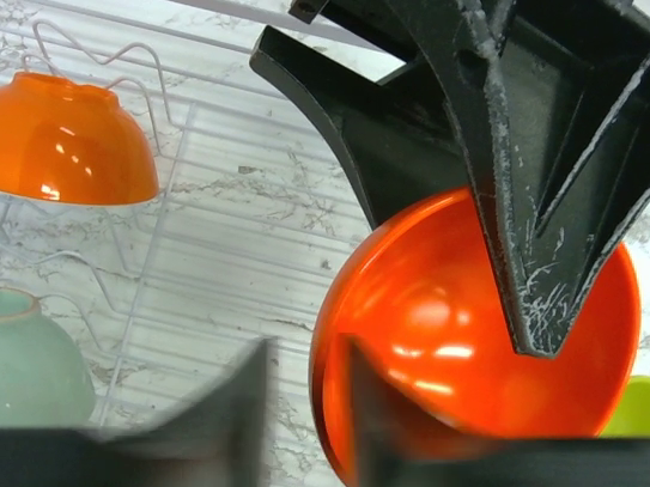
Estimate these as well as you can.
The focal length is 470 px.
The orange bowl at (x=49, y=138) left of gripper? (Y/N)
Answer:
Y
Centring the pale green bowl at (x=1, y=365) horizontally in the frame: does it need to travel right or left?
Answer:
right
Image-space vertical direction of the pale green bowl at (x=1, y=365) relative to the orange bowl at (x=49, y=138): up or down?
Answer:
down
